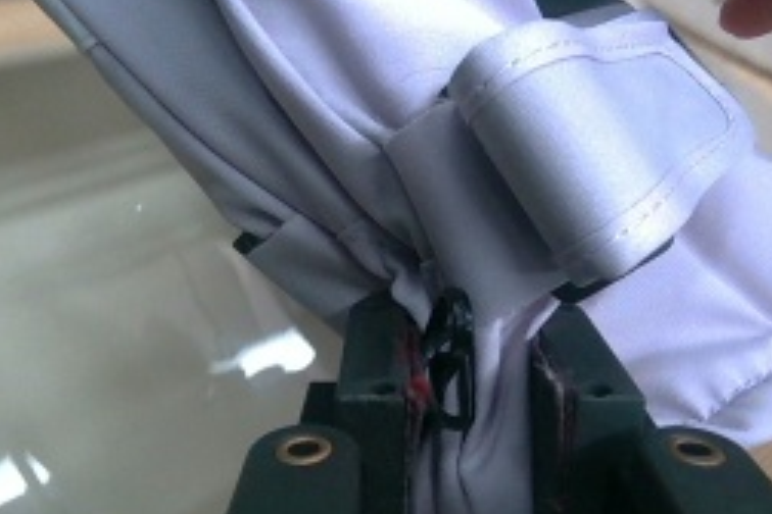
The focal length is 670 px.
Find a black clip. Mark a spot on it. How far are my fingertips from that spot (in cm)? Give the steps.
Where the fingertips would meet: pixel (455, 369), depth ≈ 11.4 cm
Black clip: pixel (448, 331), depth ≈ 9.1 cm
Forward = object depth - fingertip depth = 9.1 - 11.4 = -2.3 cm
Right of the fingertips ≈ -0.3 cm
Down from the fingertips ≈ -0.7 cm
Total distance = sqrt(forward^2 + right^2 + down^2) = sqrt((-2.3)^2 + (-0.3)^2 + (-0.7)^2) = 2.4 cm
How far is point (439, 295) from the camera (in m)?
0.09
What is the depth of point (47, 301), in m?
0.24
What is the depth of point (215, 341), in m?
0.26
